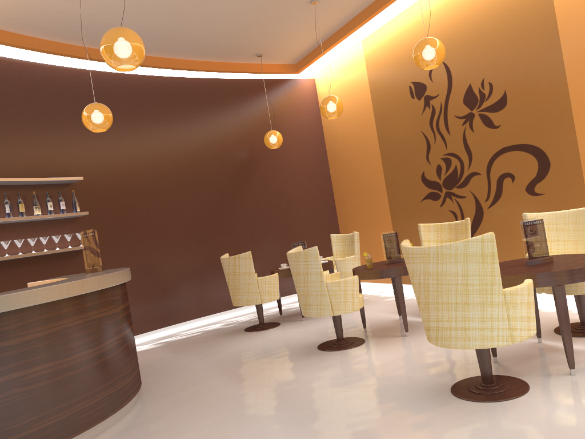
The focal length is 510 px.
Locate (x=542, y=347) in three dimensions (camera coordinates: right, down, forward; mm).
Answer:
(1932, 987, 3916)

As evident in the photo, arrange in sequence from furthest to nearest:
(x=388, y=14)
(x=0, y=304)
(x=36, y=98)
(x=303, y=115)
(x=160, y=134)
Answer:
(x=303, y=115)
(x=160, y=134)
(x=388, y=14)
(x=36, y=98)
(x=0, y=304)

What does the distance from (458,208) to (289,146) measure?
335 cm

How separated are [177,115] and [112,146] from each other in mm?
1183

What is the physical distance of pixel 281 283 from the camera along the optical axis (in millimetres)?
8463

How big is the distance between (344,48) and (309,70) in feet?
3.32

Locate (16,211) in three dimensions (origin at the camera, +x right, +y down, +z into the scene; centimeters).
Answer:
(-324, -9, 595)

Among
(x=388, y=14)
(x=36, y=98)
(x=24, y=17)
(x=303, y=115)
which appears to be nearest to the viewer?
(x=24, y=17)

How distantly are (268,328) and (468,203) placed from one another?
296 centimetres

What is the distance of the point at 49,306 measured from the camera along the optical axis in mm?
3325

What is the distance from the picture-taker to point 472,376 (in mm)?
3527

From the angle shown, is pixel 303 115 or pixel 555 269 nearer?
pixel 555 269

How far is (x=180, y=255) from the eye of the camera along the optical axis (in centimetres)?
753

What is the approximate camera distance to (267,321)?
22.9 ft

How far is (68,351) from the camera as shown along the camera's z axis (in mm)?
3395

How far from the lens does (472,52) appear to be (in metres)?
5.94

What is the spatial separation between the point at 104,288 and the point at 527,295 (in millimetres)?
2874

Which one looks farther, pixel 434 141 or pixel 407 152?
pixel 407 152

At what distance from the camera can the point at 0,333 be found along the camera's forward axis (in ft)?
10.1

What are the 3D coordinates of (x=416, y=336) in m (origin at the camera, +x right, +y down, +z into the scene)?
(1.19, 1.12, 4.87)

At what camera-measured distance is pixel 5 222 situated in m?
5.70

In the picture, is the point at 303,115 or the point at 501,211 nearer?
the point at 501,211

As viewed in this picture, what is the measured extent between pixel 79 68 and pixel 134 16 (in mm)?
1333
